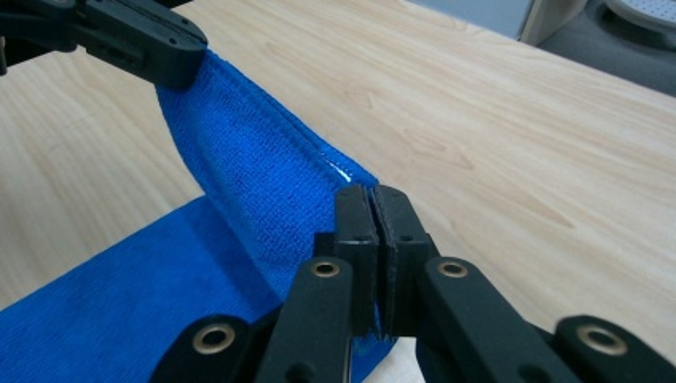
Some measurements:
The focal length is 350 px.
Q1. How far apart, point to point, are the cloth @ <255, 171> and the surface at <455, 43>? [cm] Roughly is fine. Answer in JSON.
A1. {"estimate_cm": 31}

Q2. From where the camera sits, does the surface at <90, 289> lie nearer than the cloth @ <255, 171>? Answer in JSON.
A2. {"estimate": false}

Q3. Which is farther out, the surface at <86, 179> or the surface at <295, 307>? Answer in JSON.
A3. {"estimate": "surface at <86, 179>"}

